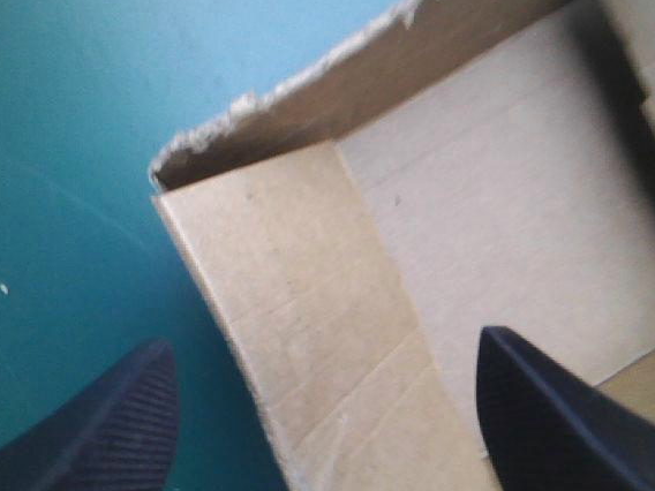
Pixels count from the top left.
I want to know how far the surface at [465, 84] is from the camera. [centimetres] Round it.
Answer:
29cm
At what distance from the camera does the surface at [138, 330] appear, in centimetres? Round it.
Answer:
29cm
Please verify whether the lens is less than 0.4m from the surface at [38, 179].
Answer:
yes
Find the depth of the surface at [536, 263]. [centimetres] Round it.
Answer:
29cm
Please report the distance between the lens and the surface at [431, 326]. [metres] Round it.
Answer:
0.29m
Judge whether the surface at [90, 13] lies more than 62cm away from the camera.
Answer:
no
